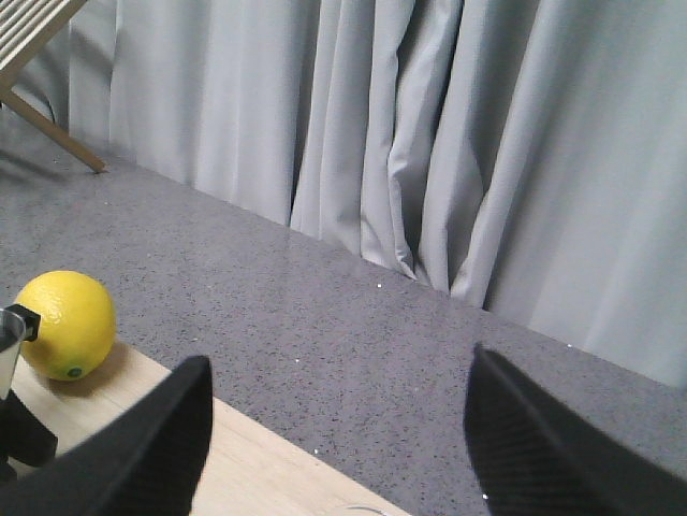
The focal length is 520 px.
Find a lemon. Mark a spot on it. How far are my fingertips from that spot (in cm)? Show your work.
Where the fingertips would meet: at (350, 389), depth: about 11.7 cm
Lemon: at (72, 303), depth: about 35.7 cm
Ahead = object depth - fingertip depth = 35.7 - 11.7 = 24.0 cm
Right of the fingertips: about -18.6 cm
Down from the fingertips: about 0.6 cm
Distance = sqrt(ahead^2 + right^2 + down^2) = sqrt(24.0^2 + (-18.6)^2 + 0.6^2) = 30.4 cm
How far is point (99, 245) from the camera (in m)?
0.60
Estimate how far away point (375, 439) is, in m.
0.40
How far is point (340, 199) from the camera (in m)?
0.67
